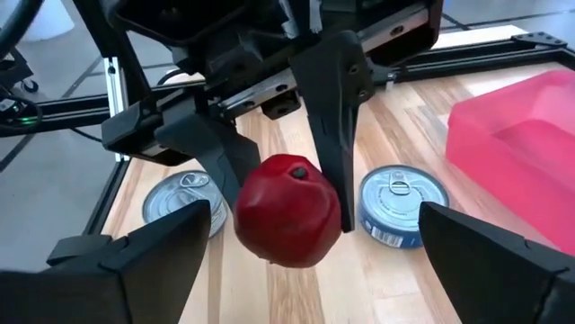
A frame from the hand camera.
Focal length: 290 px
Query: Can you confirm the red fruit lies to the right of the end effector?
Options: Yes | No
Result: No
